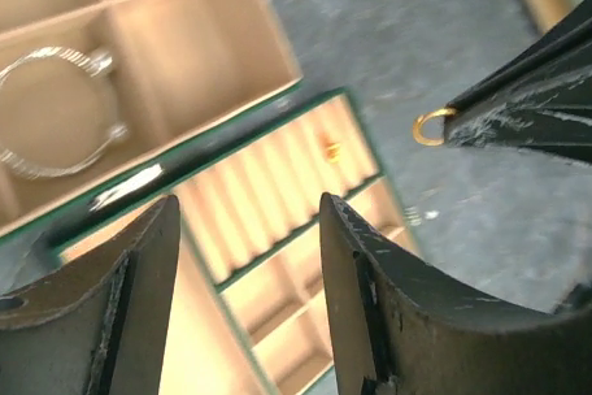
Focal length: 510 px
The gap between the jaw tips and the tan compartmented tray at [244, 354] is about 18.0 cm.
